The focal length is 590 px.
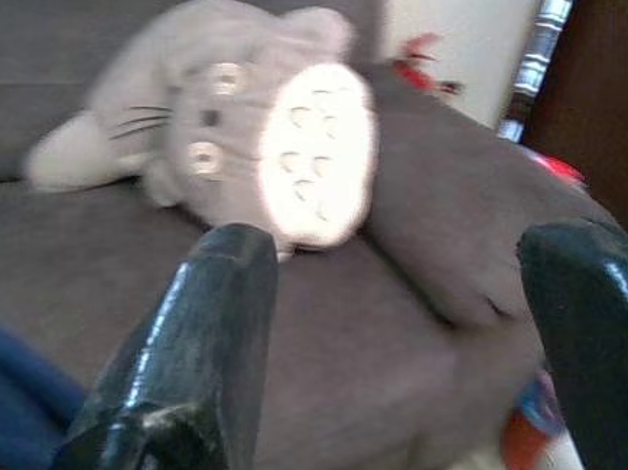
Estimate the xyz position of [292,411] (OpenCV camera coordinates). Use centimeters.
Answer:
(-2.4, 19.8, 64.4)

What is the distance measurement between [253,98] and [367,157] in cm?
17.6

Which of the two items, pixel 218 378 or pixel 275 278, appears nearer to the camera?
pixel 218 378

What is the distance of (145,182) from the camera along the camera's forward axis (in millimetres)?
822

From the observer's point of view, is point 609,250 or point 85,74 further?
point 85,74

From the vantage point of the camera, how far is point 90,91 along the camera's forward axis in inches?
33.60

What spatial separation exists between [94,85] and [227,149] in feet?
0.866

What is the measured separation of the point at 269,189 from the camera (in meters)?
0.728

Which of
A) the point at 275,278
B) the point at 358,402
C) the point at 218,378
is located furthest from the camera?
the point at 358,402

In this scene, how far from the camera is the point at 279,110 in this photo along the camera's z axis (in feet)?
2.385

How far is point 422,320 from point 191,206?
13.47 inches

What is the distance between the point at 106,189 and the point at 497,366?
626 millimetres

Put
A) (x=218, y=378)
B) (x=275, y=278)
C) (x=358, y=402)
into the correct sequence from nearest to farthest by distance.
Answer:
(x=218, y=378) → (x=275, y=278) → (x=358, y=402)

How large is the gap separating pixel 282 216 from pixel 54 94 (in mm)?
393

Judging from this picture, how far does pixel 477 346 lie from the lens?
795mm

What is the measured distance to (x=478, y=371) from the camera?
0.821m

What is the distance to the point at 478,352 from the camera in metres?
0.800

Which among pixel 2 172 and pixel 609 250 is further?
pixel 2 172

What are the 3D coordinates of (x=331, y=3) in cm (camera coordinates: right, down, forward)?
(3.0, -40.0, 102.2)

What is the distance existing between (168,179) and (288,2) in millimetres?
400

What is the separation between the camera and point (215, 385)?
59mm

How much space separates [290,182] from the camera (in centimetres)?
73.8

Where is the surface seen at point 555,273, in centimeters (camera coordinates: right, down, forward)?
(3.6, 0.6, 8.7)
